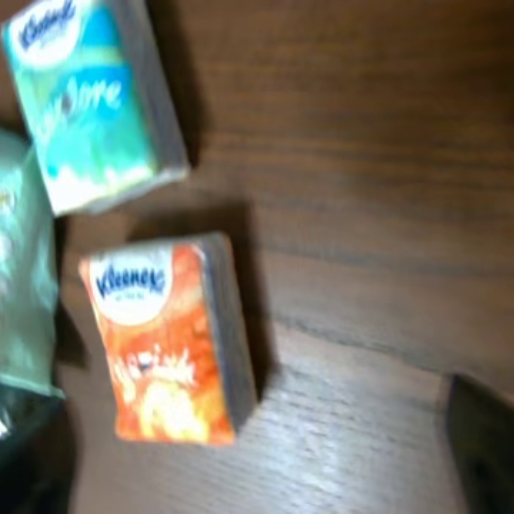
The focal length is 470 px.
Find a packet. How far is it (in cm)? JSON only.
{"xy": [159, 283], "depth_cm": 15.7}
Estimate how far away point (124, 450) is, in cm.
21.9
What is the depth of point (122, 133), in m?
0.155
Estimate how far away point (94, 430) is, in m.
0.224
